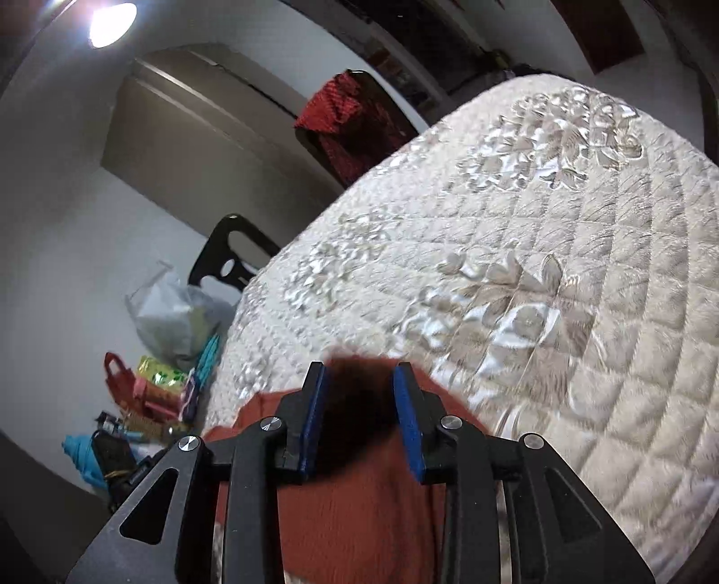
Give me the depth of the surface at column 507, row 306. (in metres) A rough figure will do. 0.16
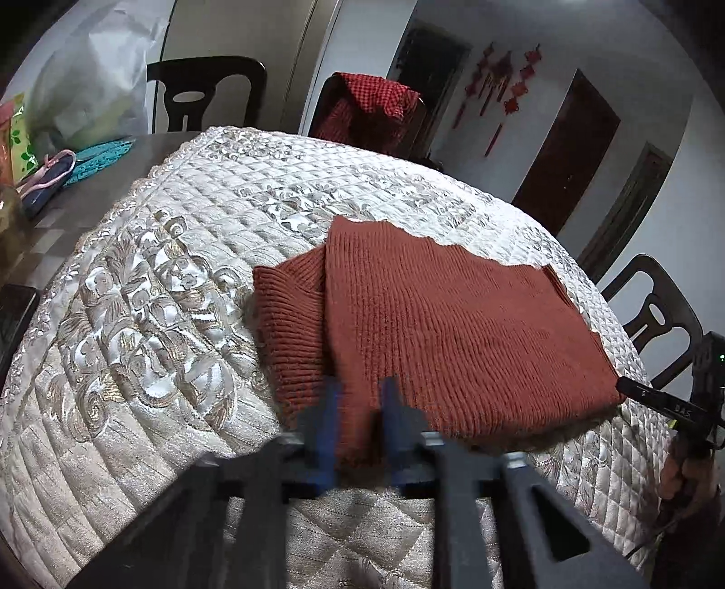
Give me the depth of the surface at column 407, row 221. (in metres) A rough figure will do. 0.32
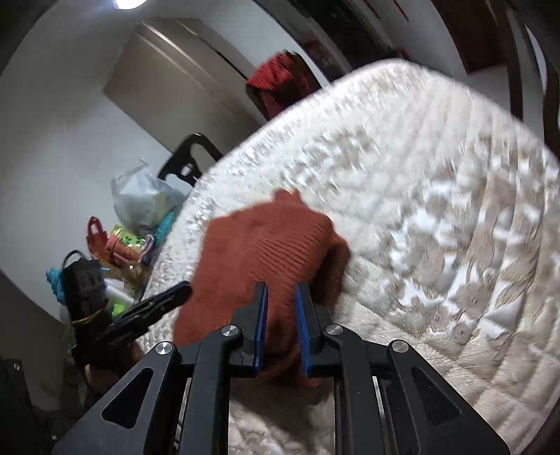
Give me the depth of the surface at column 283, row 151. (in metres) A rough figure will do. 0.40
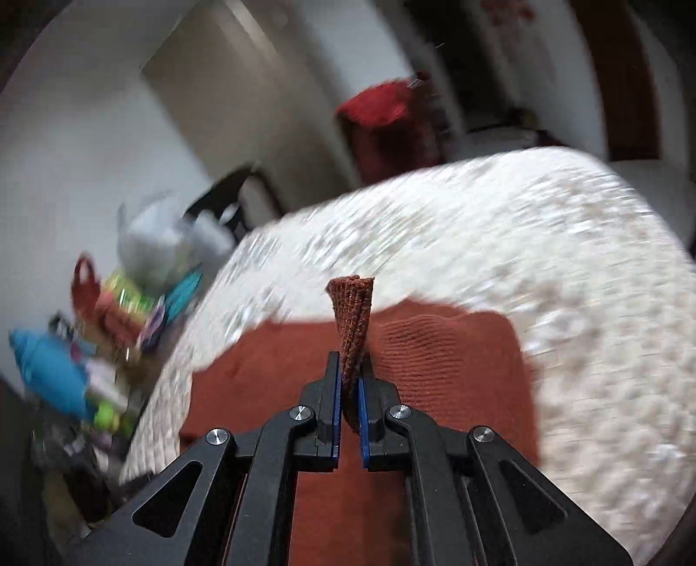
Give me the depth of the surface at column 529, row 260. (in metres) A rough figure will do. 0.23
